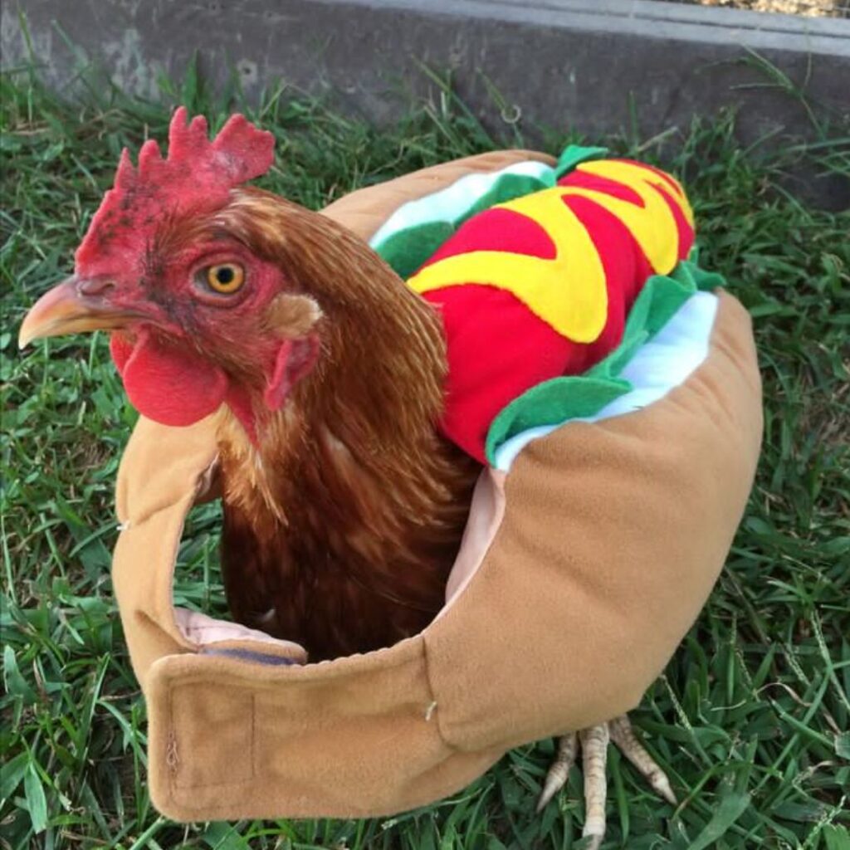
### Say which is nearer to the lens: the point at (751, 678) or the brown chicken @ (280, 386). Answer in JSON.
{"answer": "brown chicken @ (280, 386)"}

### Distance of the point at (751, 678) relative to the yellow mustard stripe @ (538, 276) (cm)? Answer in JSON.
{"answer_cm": 21}

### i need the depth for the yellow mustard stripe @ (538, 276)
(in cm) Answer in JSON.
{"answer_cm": 66}

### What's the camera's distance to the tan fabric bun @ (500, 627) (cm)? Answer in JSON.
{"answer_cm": 60}

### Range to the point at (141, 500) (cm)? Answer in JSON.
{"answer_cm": 69}

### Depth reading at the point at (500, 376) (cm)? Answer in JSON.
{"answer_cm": 64}

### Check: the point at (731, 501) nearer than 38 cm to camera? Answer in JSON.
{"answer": false}

